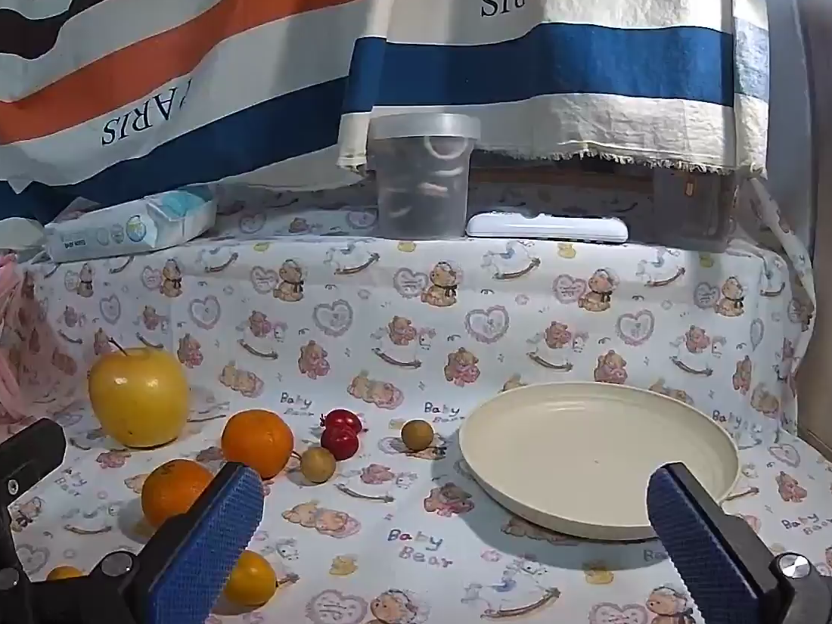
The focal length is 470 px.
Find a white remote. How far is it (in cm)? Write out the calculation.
Pixel: (483, 225)
Edges: (468, 223), (627, 230)
Size in the image = sqrt((627 - 468)^2 + (230 - 223)^2) = 159 px
Physical size ≈ 13.9 cm
Depth = focal length * physical size / size in the image = 470 * 13.9 / 159 = 41.1 cm
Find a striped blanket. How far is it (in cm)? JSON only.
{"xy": [163, 3], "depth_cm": 32.5}
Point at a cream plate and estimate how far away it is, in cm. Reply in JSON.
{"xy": [567, 457], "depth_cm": 31.2}
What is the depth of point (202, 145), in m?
0.381
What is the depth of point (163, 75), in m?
0.361
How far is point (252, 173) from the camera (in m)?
0.416
